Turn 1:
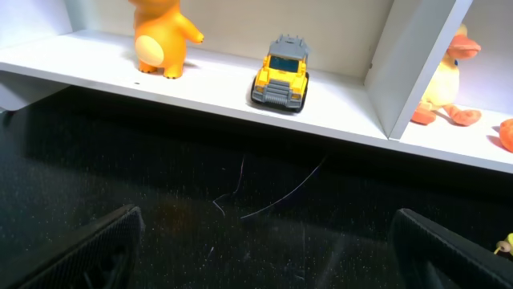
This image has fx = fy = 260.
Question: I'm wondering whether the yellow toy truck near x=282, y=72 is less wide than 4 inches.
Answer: Yes

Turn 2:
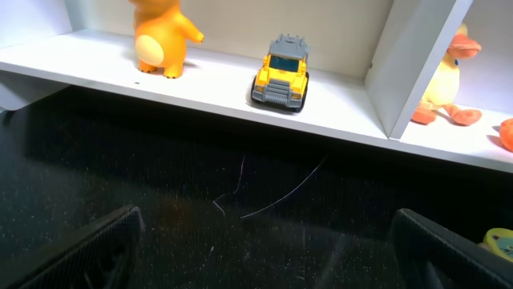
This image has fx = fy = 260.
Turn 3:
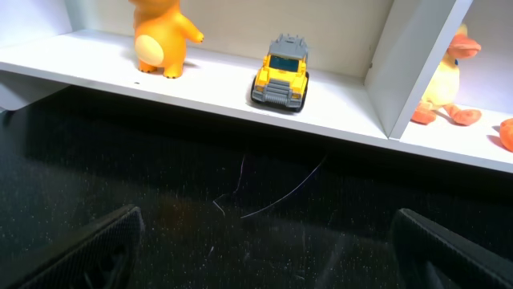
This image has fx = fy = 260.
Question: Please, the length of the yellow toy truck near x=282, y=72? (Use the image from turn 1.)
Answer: Approximately 3.4 inches

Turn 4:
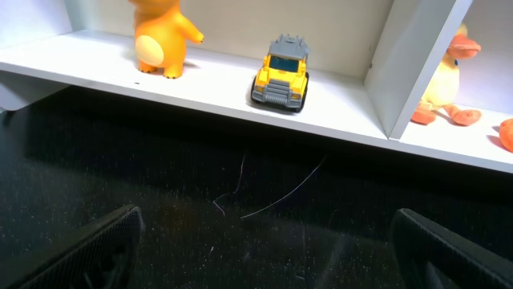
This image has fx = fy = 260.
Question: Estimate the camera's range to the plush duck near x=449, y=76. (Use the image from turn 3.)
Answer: Approximately 12.7 inches

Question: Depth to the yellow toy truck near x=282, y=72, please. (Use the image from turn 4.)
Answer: Approximately 11.2 inches

